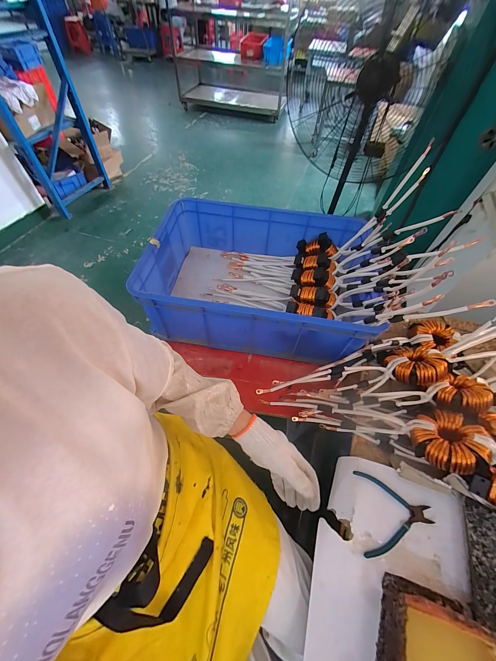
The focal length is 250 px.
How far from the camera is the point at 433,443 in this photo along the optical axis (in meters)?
0.469

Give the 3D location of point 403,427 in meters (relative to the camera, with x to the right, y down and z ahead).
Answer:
(0.322, 0.201, 0.523)

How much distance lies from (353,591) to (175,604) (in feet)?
0.922

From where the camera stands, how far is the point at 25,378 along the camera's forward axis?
0.519 ft

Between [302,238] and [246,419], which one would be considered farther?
[302,238]

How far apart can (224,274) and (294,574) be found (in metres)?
0.773

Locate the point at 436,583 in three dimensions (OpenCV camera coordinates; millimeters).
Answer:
(311, 419, 420)

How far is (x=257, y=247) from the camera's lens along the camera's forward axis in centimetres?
89.9

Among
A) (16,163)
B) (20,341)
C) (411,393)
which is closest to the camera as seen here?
(20,341)

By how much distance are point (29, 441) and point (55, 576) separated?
11.2cm

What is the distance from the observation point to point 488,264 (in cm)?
107.0

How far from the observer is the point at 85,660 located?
0.331 m

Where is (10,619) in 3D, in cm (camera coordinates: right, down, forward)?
(-15.9, 19.3, 17.0)

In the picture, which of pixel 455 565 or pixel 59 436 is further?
pixel 455 565

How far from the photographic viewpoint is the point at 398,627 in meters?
0.344

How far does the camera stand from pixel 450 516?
0.464 metres

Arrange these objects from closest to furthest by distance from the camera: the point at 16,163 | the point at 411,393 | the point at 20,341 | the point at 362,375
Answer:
1. the point at 20,341
2. the point at 411,393
3. the point at 362,375
4. the point at 16,163

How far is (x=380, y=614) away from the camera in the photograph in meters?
0.395

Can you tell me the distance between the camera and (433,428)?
0.491 m

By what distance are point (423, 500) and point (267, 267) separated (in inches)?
28.63

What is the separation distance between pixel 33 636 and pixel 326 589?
1.383ft

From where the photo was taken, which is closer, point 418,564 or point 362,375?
point 418,564

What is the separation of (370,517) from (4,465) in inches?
21.69
